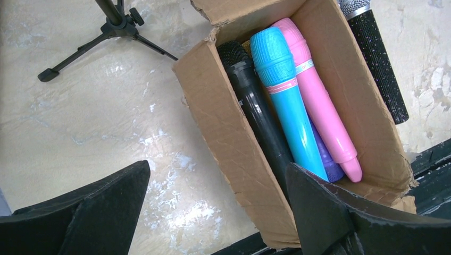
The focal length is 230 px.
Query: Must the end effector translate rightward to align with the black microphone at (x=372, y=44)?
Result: Yep.
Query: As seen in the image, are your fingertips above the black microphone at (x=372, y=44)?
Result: Nope.
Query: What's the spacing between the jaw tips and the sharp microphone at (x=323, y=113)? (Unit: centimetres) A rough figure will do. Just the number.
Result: 20
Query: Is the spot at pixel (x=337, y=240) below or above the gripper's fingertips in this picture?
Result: Below.
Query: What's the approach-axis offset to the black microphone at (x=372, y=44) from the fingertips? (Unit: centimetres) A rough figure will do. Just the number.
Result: 25
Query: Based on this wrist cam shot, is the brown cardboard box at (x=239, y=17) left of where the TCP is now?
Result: Nope.
